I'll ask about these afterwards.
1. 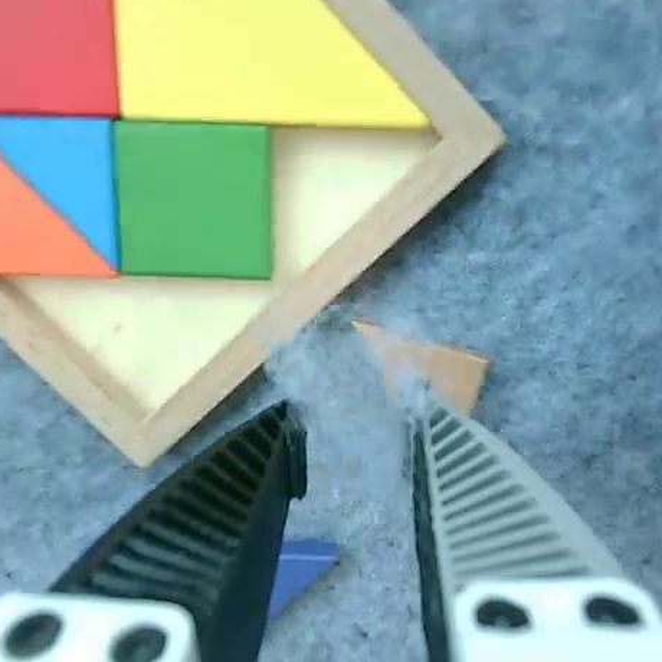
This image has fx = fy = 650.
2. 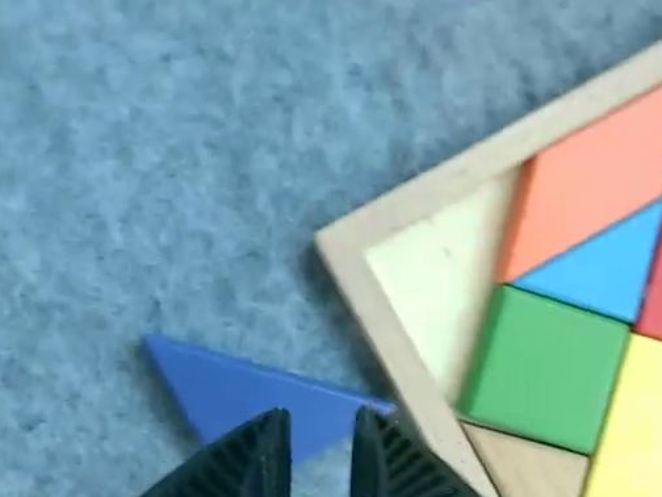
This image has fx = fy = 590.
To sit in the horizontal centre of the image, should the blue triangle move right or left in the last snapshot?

left

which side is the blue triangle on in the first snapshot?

left

